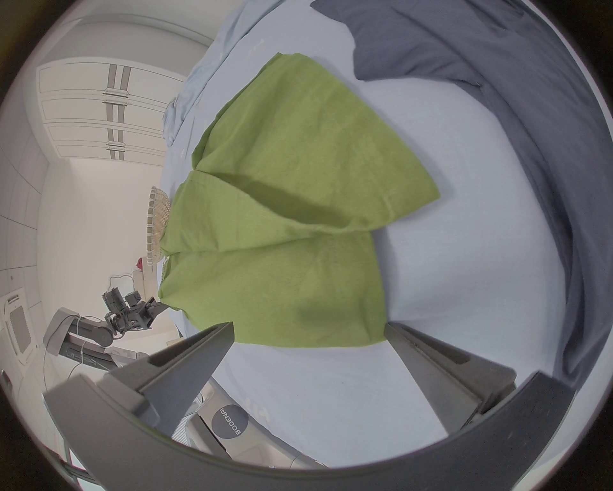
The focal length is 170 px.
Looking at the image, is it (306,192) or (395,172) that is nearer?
(395,172)

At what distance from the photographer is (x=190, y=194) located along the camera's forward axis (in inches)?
7.72

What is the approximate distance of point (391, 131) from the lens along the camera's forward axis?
2.98 inches

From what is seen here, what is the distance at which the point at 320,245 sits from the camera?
0.332 ft

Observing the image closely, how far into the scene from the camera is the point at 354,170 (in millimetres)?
89

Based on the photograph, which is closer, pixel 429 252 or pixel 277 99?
pixel 429 252

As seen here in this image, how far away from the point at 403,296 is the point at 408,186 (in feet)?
0.18

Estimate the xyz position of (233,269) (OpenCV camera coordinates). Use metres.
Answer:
(-0.067, 0.022, 0.145)

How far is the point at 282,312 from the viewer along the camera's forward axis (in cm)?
11.4

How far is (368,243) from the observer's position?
0.09 m

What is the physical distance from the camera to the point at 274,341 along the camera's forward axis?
124 mm

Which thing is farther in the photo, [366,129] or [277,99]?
[277,99]

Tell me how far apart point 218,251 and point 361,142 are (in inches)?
6.37

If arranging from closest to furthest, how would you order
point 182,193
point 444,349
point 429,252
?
point 444,349 < point 429,252 < point 182,193

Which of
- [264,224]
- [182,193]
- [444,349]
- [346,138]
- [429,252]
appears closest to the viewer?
[444,349]

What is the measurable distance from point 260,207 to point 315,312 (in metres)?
0.08

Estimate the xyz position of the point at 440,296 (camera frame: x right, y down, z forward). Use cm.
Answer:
(6.6, 2.5, 6.5)

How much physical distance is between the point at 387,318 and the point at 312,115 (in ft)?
0.47

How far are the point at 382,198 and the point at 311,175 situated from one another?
0.05m

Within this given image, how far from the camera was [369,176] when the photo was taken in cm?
8.4

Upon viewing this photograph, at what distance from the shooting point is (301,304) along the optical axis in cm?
10.7

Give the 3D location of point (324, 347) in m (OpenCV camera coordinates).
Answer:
(0.013, 0.070, 0.103)
